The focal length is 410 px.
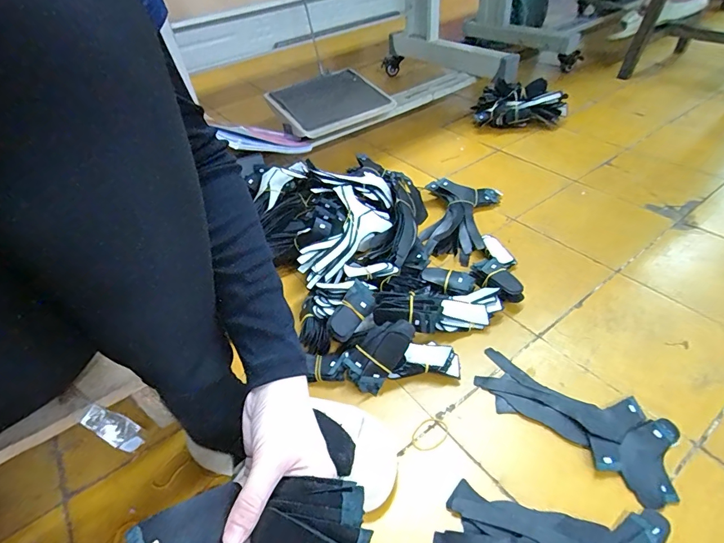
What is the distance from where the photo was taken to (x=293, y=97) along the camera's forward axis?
3.060 ft

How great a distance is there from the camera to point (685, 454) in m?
0.440

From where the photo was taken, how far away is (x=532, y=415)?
49.5 cm

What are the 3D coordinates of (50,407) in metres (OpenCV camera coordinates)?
(-0.330, 0.144, 0.434)

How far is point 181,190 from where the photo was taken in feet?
0.973

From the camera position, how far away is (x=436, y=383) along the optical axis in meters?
0.539

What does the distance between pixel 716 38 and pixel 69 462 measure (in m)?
1.468

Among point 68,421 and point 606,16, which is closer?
point 68,421

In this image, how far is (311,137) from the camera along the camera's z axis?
86.8 cm

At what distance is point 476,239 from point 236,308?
0.484 meters

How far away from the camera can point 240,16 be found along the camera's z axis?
1043 millimetres

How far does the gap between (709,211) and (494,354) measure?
0.488 meters

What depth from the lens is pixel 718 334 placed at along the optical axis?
53.8cm

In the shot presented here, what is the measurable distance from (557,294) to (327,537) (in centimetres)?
50.2

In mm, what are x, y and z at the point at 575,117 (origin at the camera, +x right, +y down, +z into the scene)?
(487, -351, 933)

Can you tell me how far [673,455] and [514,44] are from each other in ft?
3.824

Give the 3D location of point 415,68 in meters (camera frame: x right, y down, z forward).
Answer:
(0.162, -0.616, 1.242)

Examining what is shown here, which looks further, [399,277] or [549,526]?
[399,277]

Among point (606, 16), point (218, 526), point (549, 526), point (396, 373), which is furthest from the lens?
point (606, 16)

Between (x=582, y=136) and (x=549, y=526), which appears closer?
(x=549, y=526)

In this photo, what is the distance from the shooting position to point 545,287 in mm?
628

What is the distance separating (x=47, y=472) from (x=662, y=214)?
39.42 inches

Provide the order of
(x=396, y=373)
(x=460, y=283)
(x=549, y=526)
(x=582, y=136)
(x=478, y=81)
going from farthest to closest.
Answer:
1. (x=478, y=81)
2. (x=582, y=136)
3. (x=460, y=283)
4. (x=396, y=373)
5. (x=549, y=526)
